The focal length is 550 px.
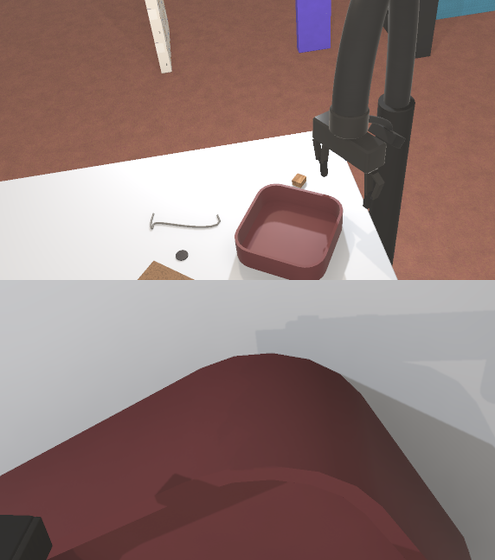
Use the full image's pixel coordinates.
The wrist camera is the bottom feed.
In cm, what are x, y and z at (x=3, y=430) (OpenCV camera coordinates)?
(-8.8, 0.4, 20.8)

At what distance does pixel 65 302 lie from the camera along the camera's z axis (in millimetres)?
169

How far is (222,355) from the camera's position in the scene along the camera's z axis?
181 millimetres

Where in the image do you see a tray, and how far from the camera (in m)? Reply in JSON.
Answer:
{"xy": [239, 530], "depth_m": 0.243}

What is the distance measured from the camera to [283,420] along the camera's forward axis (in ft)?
0.52

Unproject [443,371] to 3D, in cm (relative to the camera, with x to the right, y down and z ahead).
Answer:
(6.6, -1.7, 18.2)

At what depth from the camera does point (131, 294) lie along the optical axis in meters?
0.17

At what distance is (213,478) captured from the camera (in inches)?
5.85

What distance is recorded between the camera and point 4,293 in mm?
167

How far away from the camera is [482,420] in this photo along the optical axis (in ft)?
0.65

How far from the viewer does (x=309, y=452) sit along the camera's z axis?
5.91 inches
